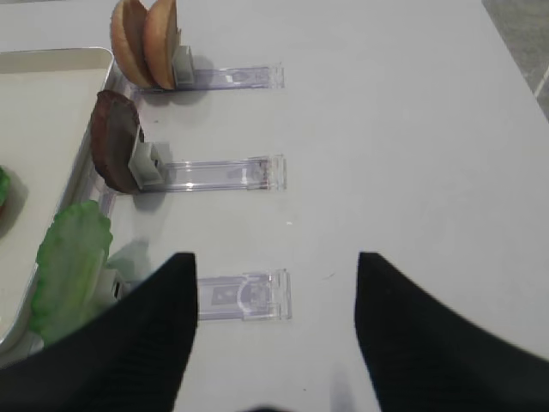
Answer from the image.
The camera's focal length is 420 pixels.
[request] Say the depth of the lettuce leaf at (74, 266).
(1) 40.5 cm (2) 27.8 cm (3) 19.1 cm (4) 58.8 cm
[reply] 2
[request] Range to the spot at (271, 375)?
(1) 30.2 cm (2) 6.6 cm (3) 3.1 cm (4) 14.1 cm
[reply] 1
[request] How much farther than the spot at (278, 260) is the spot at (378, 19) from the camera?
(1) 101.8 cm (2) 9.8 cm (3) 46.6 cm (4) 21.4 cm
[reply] 4
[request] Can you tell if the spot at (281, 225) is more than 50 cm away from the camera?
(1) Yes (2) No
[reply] 2
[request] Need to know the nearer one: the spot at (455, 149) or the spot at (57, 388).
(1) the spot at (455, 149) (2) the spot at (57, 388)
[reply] 2
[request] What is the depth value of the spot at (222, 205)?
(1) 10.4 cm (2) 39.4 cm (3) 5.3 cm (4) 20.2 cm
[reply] 2
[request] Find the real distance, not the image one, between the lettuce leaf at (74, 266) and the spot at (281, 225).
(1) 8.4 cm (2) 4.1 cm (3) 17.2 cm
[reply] 3
